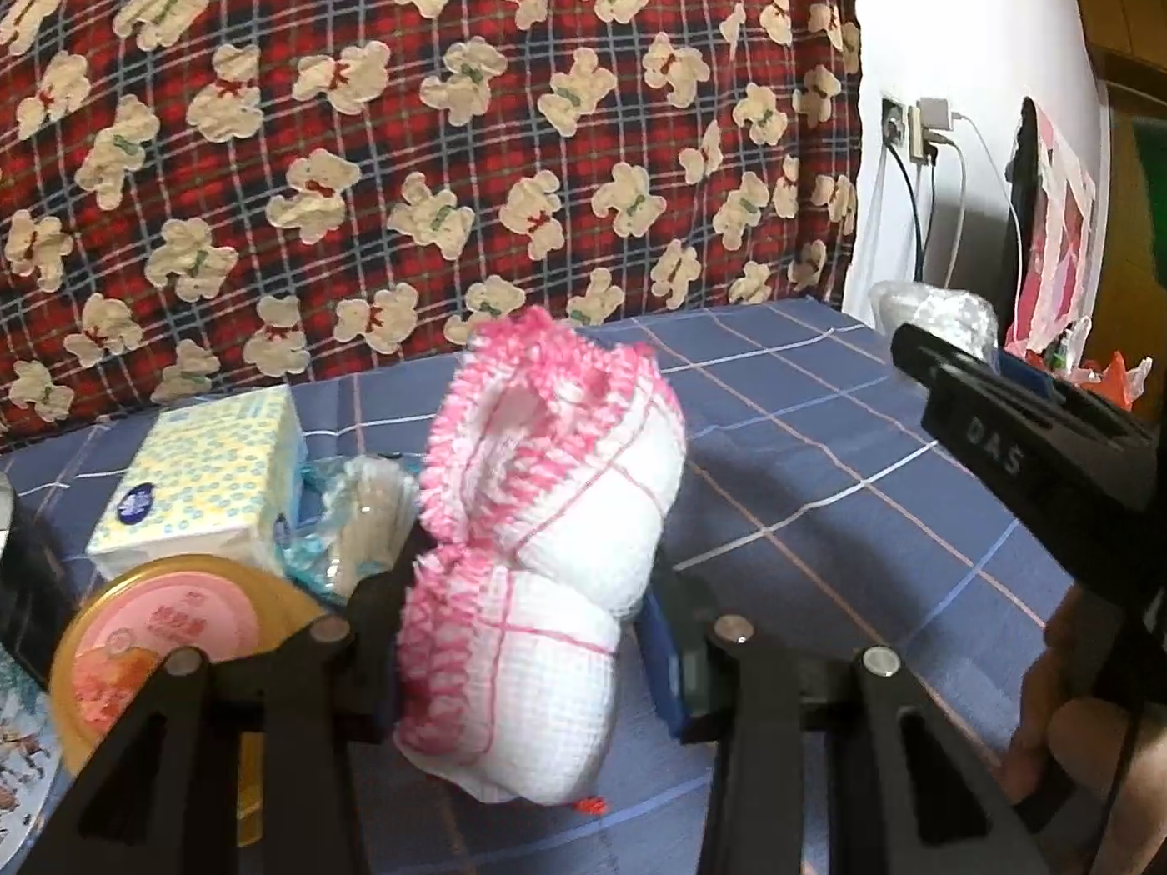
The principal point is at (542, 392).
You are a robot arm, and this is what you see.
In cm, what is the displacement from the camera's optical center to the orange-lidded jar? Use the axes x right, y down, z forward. [-11.8, 7.5, 11.9]
